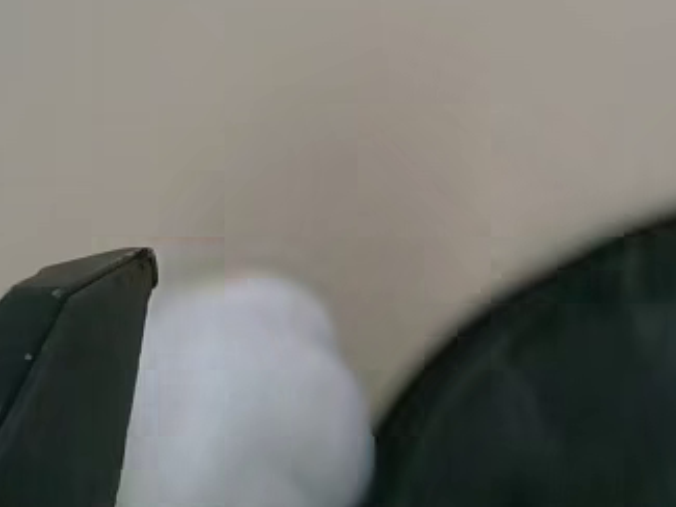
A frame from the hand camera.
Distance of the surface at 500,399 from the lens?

Depth: 0.156 meters.

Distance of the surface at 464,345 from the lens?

Depth: 0.163 meters.

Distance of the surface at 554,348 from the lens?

Depth: 0.155 meters.

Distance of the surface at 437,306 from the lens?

Depth: 0.170 meters.

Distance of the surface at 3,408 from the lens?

Depth: 0.065 meters.

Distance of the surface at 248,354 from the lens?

Depth: 0.162 meters.

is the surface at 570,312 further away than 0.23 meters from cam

no

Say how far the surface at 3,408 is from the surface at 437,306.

Straight line: 0.115 meters.

